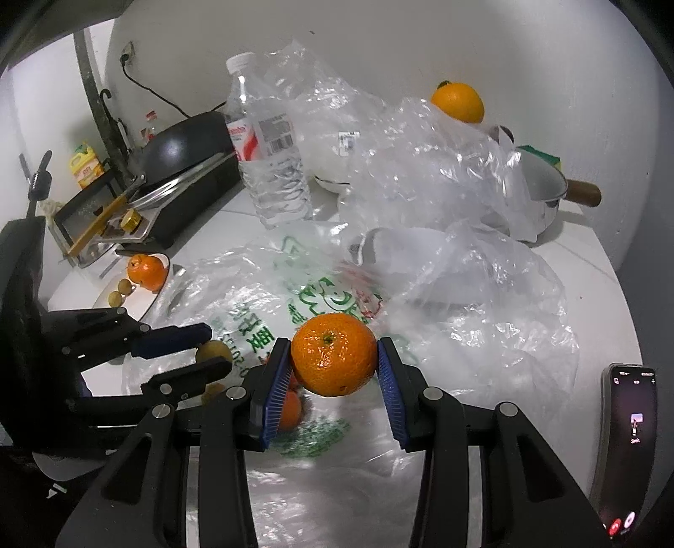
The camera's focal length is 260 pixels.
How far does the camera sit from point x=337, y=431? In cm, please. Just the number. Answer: 14.2
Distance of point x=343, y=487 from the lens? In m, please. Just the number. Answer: 0.114
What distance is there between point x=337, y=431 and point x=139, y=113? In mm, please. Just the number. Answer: 1183
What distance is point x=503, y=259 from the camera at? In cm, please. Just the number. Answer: 12.5
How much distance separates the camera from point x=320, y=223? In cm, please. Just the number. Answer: 21.6
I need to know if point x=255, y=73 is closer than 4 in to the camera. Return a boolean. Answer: false
